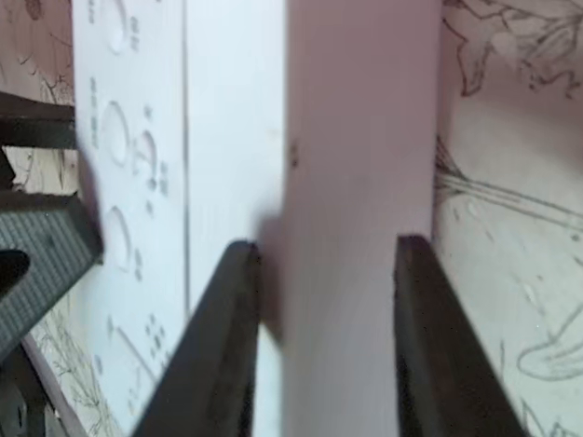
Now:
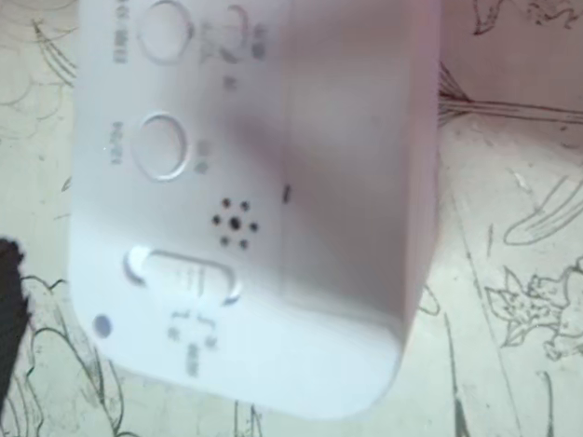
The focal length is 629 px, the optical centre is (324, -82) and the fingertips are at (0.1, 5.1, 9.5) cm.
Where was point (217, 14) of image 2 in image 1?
[139, 135]
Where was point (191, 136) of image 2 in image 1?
[131, 241]
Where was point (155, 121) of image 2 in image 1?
[114, 212]
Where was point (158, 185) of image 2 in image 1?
[118, 273]
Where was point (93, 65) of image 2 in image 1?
[84, 142]
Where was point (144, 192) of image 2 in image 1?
[114, 274]
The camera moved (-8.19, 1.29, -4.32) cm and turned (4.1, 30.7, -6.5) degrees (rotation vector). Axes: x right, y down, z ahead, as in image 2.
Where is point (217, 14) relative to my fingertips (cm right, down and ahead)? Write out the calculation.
In image 1: (139, 135)
Lens distortion: small
Corrected for the turn = (139, 135) rotated by (-4.1, -30.7, 6.5) degrees = (-416, 238)
Shift in x = -416 - 217 = -633 px
Pixels from centre = -416 - 324 = -740 px
Depth = (focal length * move right - pixels from centre * move ahead) / shift = (629 * (-8.19) - (-740) * (-4.32)) / (-633) = (-5151.51 - 3196.8) / (-633) = -8348.31 / (-633) = 13.2 cm
Right of the camera = (x - centre x) * depth / focal length = (217 - 324) * 13.2 / 629 = -2.2 cm
Down from the camera = (y - centre y) * depth / focal length = (14 - (-82)) * 13.2 / 629 = 2.0 cm
Offset = (right, down, depth) - fingertips = (-2.2, 2.0, 13.2) - (0.1, 5.1, 9.5) = (-2.3, -3.1, 3.7) cm
Would closing now pinch that exact spot? no
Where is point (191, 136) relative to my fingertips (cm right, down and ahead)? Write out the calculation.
In image 1: (131, 241)
Lens distortion: small
Corrected for the turn = (131, 241) rotated by (-4.1, -30.7, 6.5) degrees = (-467, 408)
Shift in x = -467 - 191 = -658 px
Pixels from centre = -467 - 324 = -791 px
Depth = (focal length * move right - pixels from centre * move ahead) / shift = (629 * (-8.19) - (-791) * (-4.32)) / (-658) = (-5151.51 - 3417.12) / (-658) = -8568.63 / (-658) = 13.0 cm
Right of the camera: about -2.8 cm
Down from the camera: about 4.2 cm
Offset = (right, down, depth) - fingertips = (-2.8, 4.2, 13.0) - (0.1, 5.1, 9.5) = (-2.9, -0.9, 3.5) cm
Would closing now pinch that exact spot? no
